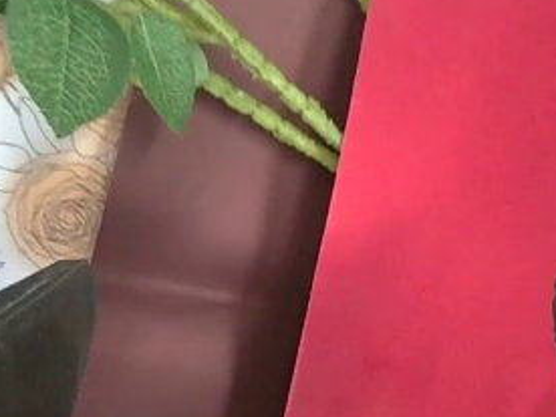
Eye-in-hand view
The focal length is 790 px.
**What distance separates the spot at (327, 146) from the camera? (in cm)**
25.6

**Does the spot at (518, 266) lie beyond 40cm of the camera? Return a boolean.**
False

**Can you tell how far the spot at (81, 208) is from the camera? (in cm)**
25.8

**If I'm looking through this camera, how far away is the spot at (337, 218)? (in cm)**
24.1

